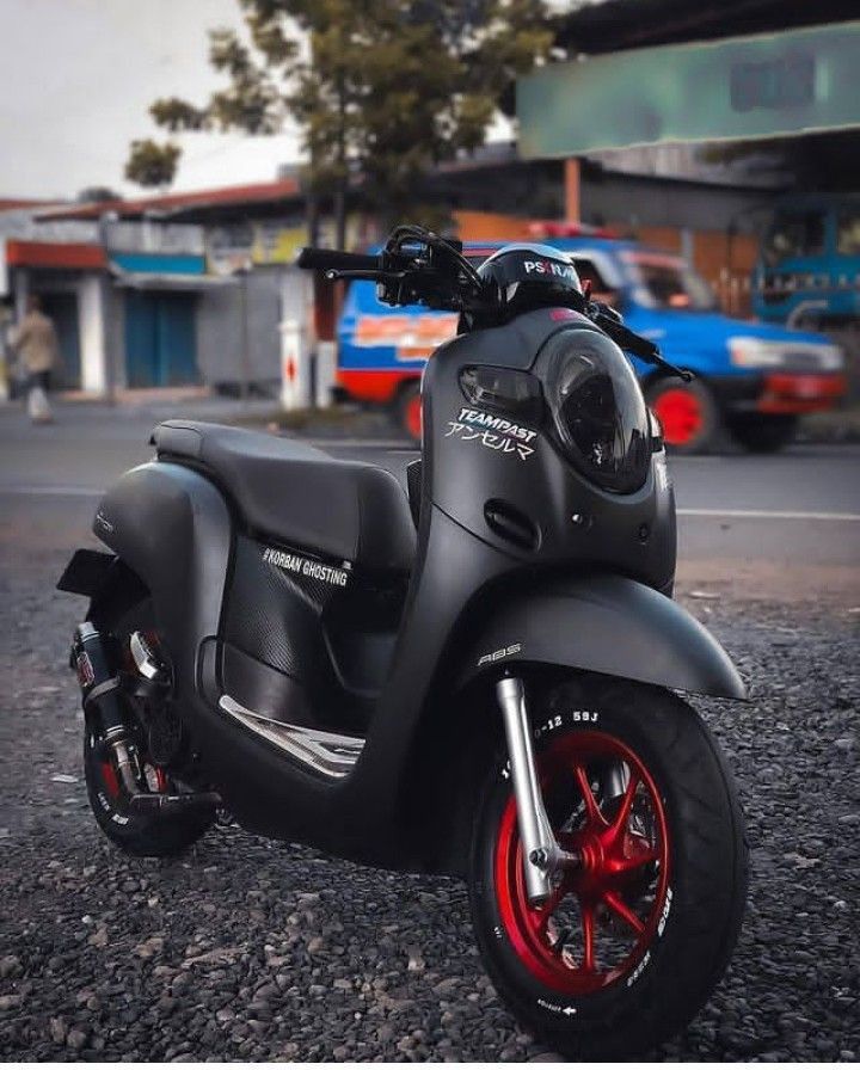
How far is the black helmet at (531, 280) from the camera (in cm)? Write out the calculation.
Opposite edges: (481, 280), (580, 280)
Real span ≈ 18.4 cm
Span in pixels = 580 - 481 = 99 px
Focal length ≈ 1570 px
Distance from the camera = focal length × real span / span in pixels = 1570 × 18.4 / 99 = 291.8 cm
